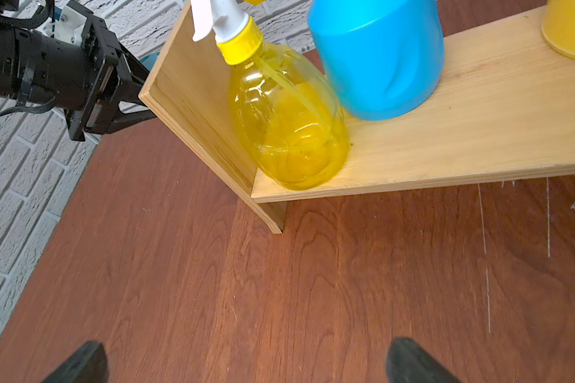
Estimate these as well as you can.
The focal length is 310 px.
1. how far the yellow bottle at (289, 118) from gripper fingers
Answer in millimeters.
approx. 179 millimetres
2. Is the rack at (489, 124) less than 400 millimetres away from the gripper tips or not? (yes/no)
yes
